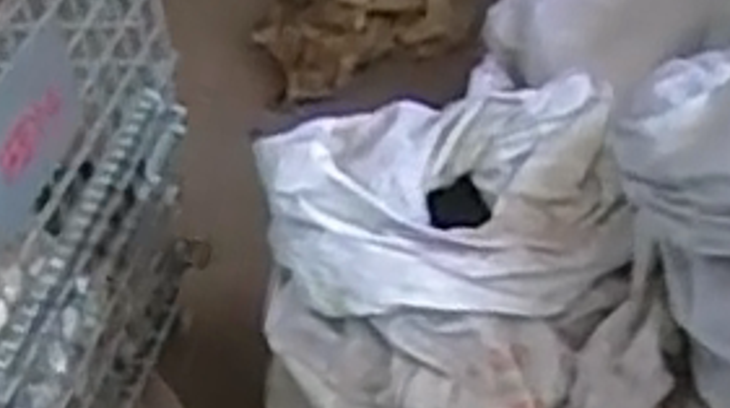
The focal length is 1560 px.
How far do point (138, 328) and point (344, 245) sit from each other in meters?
0.38

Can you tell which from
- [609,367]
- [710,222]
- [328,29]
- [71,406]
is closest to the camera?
[710,222]

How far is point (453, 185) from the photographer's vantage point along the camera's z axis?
1.59 meters

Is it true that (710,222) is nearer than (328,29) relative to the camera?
Yes

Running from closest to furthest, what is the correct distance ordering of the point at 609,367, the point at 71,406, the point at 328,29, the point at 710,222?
the point at 710,222 → the point at 609,367 → the point at 71,406 → the point at 328,29

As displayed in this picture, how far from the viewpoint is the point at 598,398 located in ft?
4.58

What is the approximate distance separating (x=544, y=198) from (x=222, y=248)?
1.849 feet

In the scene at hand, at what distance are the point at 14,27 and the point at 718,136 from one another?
2.176ft

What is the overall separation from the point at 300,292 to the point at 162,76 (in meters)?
0.35

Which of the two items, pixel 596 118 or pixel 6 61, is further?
pixel 596 118

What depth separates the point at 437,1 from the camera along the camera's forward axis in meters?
2.42

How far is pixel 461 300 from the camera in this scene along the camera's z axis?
4.632 feet

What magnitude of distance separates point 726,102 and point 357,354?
0.41 meters

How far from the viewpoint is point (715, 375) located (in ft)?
4.41

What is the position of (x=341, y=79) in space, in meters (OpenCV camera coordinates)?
(-0.035, -0.186, 2.336)

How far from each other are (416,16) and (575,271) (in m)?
1.03

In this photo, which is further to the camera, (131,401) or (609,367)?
(131,401)

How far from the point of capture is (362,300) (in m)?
1.45

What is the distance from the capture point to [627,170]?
54.16 inches

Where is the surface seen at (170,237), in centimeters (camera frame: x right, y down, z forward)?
(-22.6, 3.9, 180.8)

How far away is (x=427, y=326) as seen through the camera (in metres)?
1.42

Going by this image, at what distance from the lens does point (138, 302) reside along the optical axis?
1.75 metres

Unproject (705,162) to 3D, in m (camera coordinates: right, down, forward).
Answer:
(0.275, -0.034, 1.273)
